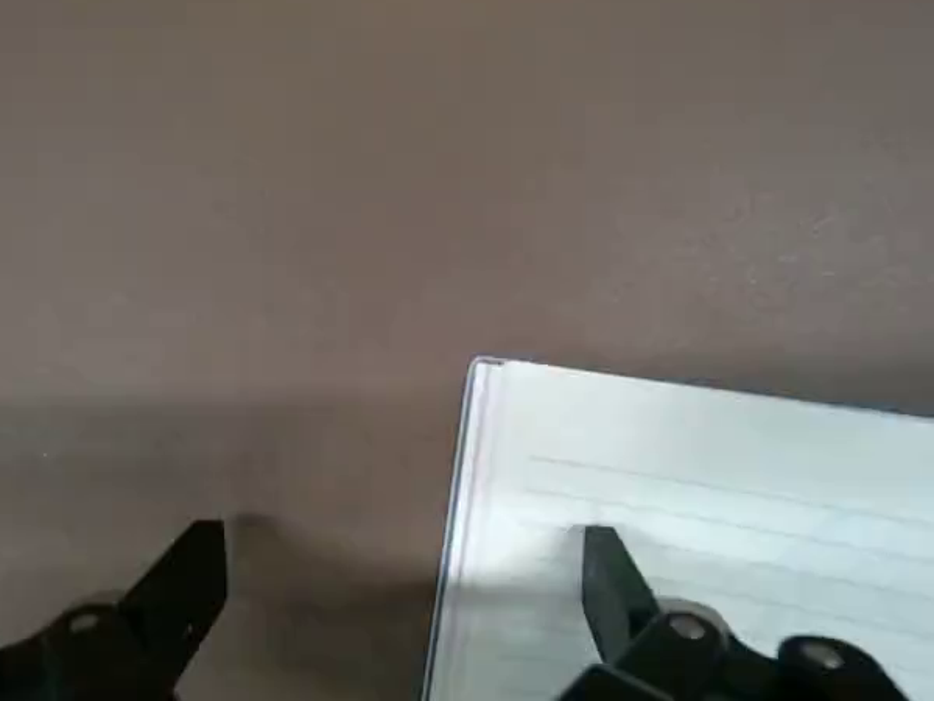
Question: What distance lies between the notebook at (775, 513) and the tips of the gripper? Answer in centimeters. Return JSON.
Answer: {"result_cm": 8.9}

